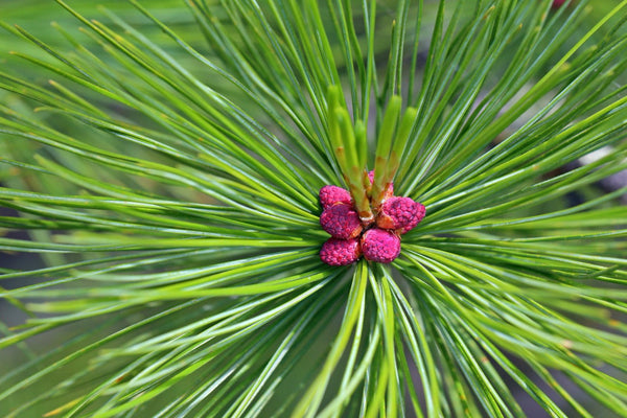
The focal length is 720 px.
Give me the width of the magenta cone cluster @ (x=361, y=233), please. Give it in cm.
It measures about 2.7 centimeters.
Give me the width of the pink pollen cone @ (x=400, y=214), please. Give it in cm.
It measures about 1.0 centimeters.
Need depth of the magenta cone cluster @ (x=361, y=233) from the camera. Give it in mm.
Depth: 207 millimeters.
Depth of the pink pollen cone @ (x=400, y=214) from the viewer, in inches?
7.8 inches, roughly.
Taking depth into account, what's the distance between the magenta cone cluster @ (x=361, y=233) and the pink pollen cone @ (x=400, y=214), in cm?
They're about 1.5 centimeters apart.
